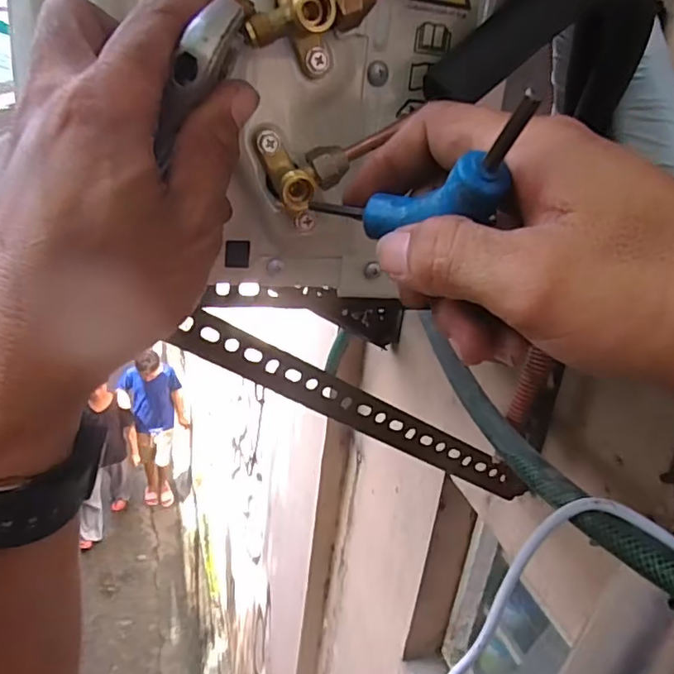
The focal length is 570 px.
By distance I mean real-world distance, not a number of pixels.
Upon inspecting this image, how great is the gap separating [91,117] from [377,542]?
96.5 centimetres

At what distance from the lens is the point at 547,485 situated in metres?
0.413

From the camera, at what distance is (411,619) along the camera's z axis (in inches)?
34.85

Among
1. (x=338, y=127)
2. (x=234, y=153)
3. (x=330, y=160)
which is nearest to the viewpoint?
(x=234, y=153)

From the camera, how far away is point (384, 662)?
3.306 ft

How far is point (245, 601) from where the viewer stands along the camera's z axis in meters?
2.683

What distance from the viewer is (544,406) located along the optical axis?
1.881 ft

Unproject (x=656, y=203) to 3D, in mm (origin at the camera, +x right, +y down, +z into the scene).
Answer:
(84, -35, 145)

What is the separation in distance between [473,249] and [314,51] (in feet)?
0.436

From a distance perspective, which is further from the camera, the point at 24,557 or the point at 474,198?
the point at 24,557

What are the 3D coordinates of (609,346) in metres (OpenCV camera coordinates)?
(0.071, 0.003, 0.146)

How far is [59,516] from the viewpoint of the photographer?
195 millimetres

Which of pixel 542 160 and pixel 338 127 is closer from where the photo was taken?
pixel 542 160

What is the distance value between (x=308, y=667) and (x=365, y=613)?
15.46 inches

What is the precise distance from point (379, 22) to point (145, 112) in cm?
13.0

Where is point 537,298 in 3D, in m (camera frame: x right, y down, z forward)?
(0.053, -0.010, 0.148)

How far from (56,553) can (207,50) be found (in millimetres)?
205

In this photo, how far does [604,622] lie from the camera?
0.413m

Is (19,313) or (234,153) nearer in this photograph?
(19,313)

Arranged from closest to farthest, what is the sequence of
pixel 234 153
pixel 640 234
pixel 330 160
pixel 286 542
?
1. pixel 640 234
2. pixel 234 153
3. pixel 330 160
4. pixel 286 542

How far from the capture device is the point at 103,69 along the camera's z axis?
0.176 metres

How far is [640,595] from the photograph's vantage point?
39.3 centimetres

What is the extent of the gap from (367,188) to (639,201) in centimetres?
9.7
